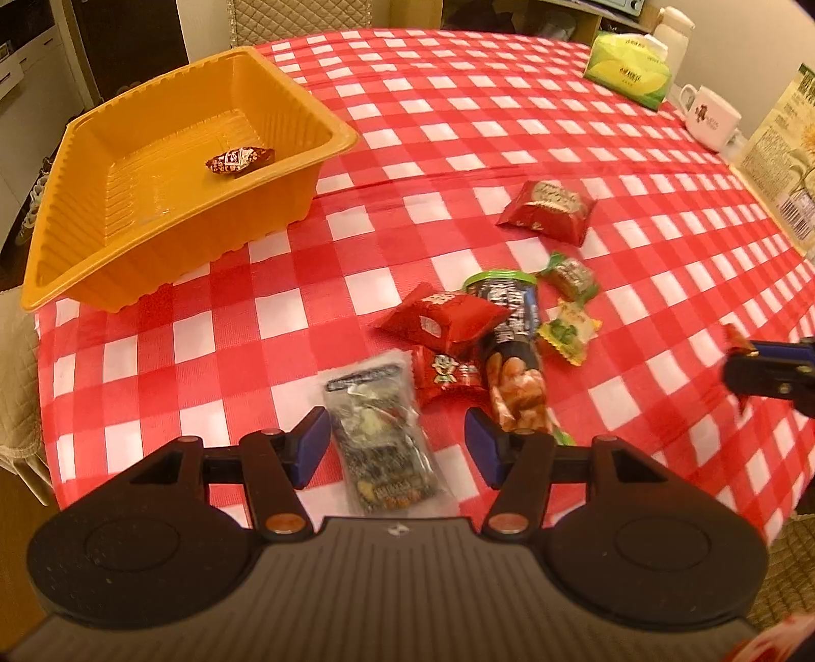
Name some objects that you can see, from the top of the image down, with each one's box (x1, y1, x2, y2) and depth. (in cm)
1. green tissue pack: [584, 33, 671, 111]; 40.5 cm
2. yellow plastic basket: [21, 48, 357, 312]; 26.2 cm
3. red snack packet: [498, 181, 594, 246]; 23.6 cm
4. black snack packet: [464, 270, 552, 432]; 18.1 cm
5. red snack packet: [379, 282, 510, 357]; 17.6 cm
6. yellow food package: [538, 300, 602, 366]; 20.2 cm
7. red snack packet: [413, 346, 482, 406]; 18.6 cm
8. clear plastic snack packet: [320, 350, 458, 517]; 15.5 cm

